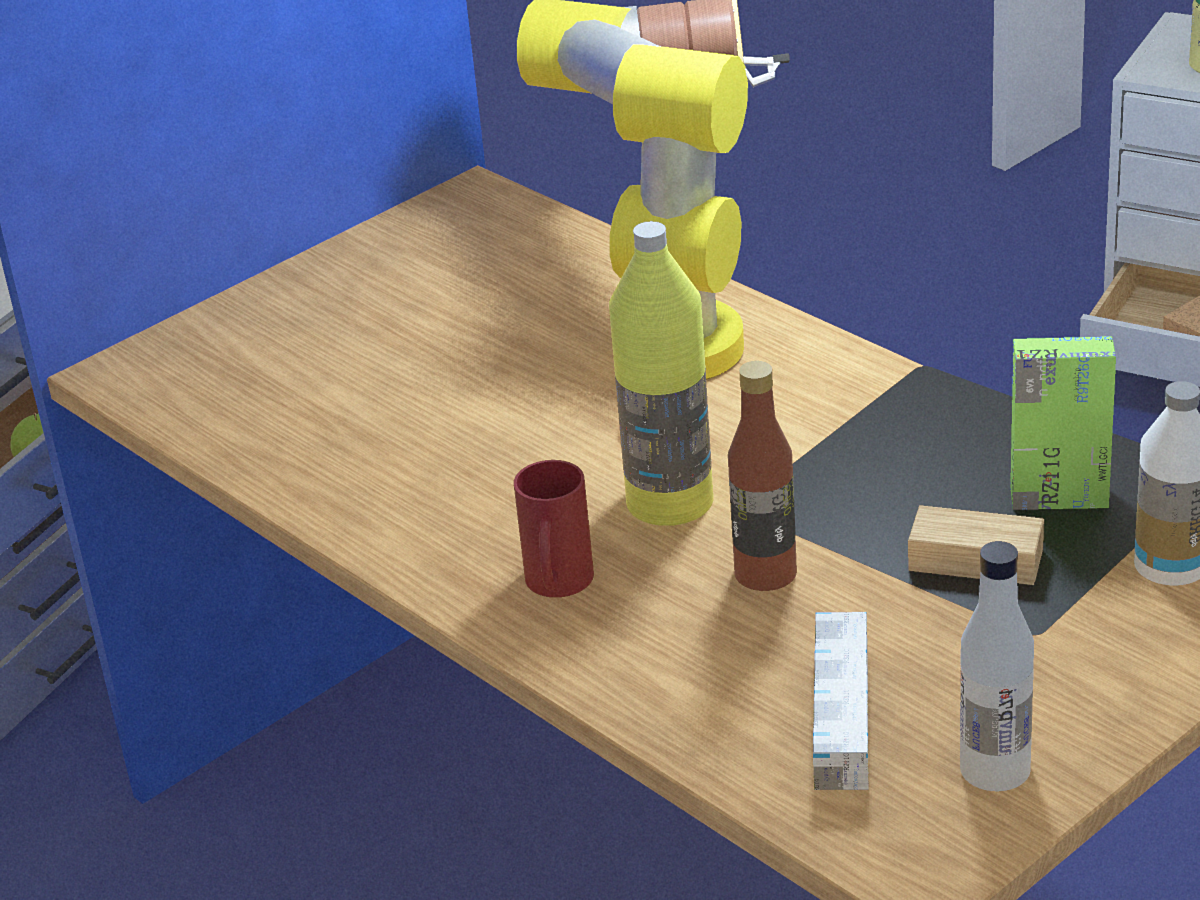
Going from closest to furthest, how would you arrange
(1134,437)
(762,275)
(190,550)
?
(190,550) → (1134,437) → (762,275)

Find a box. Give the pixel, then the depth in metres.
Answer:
(840,702), 2.125 metres

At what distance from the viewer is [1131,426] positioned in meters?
3.63

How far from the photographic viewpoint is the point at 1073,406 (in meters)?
2.33

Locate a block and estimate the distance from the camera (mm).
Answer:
[963,538], 2312 mm

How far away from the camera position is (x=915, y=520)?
7.683 feet

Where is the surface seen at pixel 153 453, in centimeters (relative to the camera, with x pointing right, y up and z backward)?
(-47.8, -0.4, -262.8)

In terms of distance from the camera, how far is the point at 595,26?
2.73m

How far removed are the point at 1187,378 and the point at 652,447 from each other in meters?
1.38

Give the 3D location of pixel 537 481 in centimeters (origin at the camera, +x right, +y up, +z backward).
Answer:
(-6.0, -3.0, -234.6)

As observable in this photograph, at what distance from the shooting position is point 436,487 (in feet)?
8.26

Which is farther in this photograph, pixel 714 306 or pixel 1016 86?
pixel 1016 86

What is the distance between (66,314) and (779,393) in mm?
802

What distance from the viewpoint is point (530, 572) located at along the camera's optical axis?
7.697ft

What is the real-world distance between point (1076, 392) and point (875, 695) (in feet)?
1.20

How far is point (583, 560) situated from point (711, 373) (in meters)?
0.38

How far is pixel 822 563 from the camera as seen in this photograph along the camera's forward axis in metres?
2.36

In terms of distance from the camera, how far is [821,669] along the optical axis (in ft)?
7.10

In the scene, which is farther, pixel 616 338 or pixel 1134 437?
pixel 1134 437
